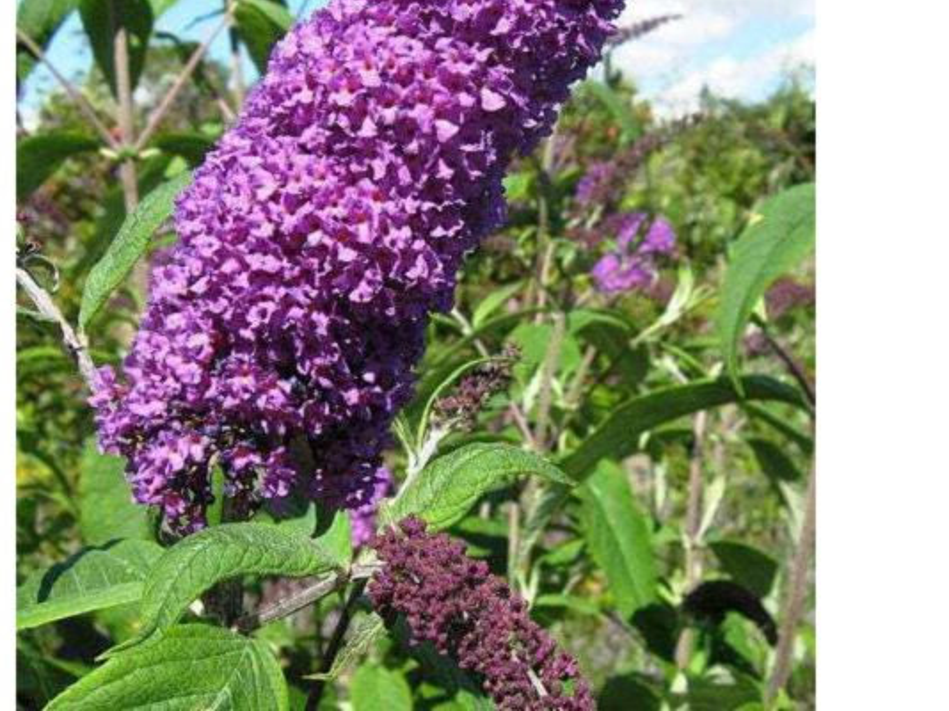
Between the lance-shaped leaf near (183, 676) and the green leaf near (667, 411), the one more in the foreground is the lance-shaped leaf.
